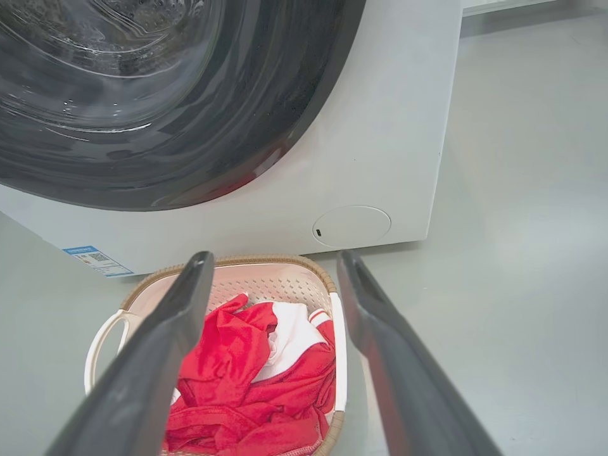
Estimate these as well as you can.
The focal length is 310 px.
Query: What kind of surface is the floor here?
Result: It is a smooth, plain, light grey-green floor.
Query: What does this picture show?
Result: A gripper is held above a basket of red and white clothes on the floor, in front of a white front-loading machine with a round dark door.
Query: So how far away from us is the basket at (254, 282) in this picture (centimeters)?
Result: 43.2 centimeters.
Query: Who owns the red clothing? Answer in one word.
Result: Unknown
Query: How far does the camera sit from point (399, 90) (centimeters)?
Result: 31.6 centimeters.
Query: Work out how far point (17, 396) is from the camera's viewpoint. Use centimeters.
Result: 53.8 centimeters.
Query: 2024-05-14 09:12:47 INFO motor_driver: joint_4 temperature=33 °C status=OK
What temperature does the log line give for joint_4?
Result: The log line gives 33 °C for joint_4.
